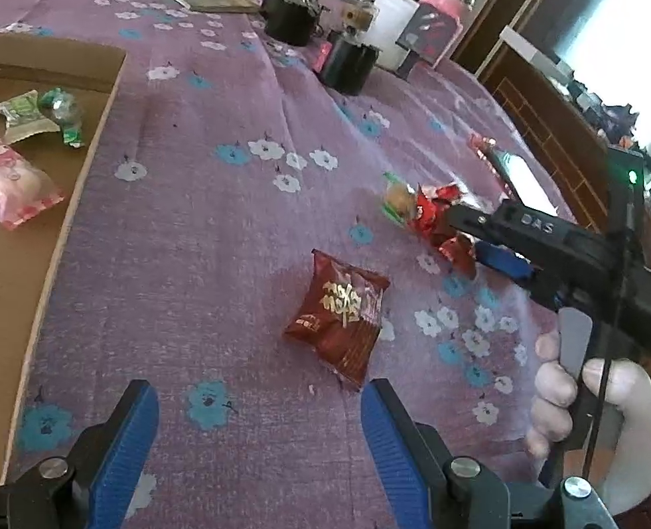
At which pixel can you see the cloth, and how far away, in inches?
<212, 123>, 11.1 inches
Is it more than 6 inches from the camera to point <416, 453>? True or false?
false
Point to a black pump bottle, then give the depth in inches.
not in view
